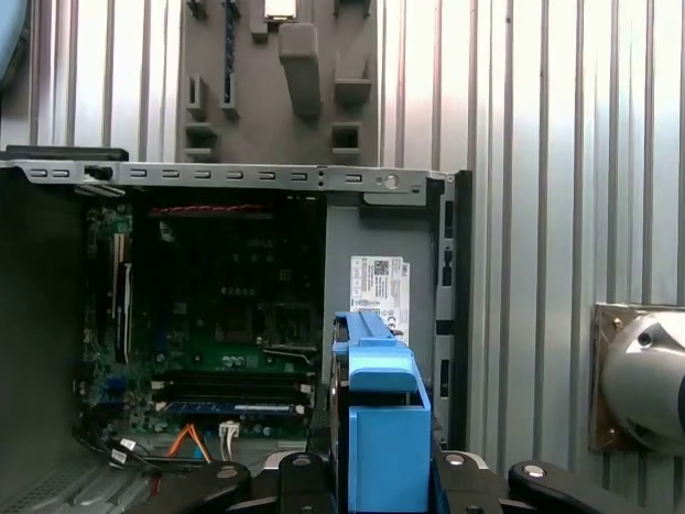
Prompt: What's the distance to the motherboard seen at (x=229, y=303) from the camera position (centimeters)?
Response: Approximately 45.2cm.

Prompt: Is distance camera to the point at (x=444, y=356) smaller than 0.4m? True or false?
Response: True.

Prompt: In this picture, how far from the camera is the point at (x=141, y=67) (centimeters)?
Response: Approximately 47.7cm.

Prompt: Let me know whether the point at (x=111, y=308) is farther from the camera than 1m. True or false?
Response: False.

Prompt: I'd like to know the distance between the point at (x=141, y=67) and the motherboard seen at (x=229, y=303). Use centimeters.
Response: Approximately 27.7cm.

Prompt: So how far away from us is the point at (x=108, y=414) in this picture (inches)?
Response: Approximately 17.4in.

